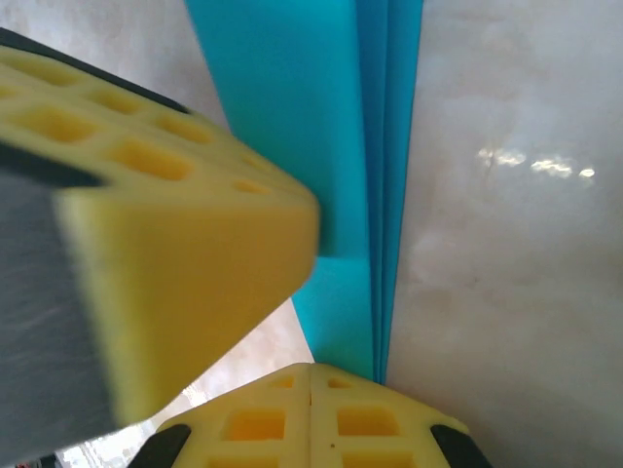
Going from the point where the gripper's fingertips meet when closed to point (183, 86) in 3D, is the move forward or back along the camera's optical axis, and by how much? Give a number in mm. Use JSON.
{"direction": "forward", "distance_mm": 19}

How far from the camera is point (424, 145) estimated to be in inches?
2.62

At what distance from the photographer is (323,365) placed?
88 millimetres

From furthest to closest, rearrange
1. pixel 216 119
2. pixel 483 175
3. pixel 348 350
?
pixel 216 119
pixel 348 350
pixel 483 175

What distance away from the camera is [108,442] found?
0.212m

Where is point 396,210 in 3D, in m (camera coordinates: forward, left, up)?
(0.070, -0.015, 0.005)

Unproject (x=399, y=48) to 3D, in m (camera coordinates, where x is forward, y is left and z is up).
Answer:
(0.062, -0.014, 0.031)

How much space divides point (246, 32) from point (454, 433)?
0.070 metres

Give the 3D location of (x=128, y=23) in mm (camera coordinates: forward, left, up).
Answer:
(128, 62, 72)

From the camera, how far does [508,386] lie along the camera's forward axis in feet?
0.207

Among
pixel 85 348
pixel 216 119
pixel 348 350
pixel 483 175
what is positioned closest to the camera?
pixel 85 348

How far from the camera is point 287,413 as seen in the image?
0.068m

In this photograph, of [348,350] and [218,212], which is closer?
[218,212]

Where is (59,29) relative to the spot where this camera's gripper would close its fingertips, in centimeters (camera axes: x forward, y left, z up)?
(7.4, 11.2, 12.7)

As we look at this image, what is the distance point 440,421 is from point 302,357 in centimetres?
4.0

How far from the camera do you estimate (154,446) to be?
5.8 centimetres

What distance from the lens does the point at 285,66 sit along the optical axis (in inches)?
2.27

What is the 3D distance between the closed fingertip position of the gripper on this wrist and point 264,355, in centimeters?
1.9

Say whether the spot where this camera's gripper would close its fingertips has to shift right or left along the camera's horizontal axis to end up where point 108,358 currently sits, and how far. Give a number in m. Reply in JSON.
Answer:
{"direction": "left", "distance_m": 0.022}

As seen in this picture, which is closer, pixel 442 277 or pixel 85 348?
pixel 85 348

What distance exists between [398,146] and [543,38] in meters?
0.025

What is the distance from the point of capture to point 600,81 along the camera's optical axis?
50mm

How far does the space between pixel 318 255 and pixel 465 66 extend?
4.1 cm

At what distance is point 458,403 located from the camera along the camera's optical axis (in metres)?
0.070

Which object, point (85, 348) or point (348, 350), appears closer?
point (85, 348)

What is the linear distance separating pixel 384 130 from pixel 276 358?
66 millimetres

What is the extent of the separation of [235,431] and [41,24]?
21.2cm
